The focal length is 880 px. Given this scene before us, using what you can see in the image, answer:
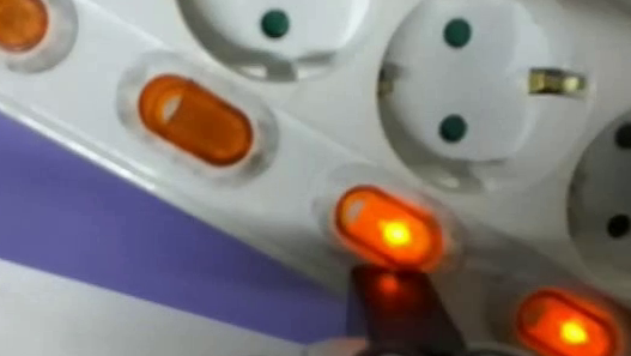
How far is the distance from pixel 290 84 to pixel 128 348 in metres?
0.08

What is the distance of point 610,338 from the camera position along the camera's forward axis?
0.18 metres

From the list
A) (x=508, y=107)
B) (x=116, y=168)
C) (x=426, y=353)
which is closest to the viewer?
(x=426, y=353)

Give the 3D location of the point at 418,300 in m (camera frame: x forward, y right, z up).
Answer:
(0.154, 0.018, -0.021)

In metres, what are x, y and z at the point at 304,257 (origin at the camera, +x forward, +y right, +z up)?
(0.168, -0.002, -0.015)

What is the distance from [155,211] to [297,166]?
0.05m

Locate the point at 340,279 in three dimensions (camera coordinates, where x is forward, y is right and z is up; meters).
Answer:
(0.171, 0.005, -0.020)

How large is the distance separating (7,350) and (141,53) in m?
0.09

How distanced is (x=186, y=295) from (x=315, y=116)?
0.07m

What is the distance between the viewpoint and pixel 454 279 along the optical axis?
173 mm

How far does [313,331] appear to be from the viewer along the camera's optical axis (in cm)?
21.1

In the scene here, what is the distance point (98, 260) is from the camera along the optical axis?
201mm

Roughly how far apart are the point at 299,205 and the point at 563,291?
54mm

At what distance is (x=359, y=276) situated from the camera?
0.540 feet

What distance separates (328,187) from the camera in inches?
6.52

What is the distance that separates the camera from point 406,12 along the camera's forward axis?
0.16 metres

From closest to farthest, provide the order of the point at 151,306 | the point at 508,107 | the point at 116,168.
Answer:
the point at 116,168 → the point at 508,107 → the point at 151,306

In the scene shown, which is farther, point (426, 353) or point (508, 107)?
point (508, 107)

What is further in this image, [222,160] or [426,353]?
[222,160]

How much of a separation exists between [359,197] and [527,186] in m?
0.03

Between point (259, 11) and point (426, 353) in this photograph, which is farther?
point (259, 11)

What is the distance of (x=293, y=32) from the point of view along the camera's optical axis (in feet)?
0.57

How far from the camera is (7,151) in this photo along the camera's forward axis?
0.19 meters
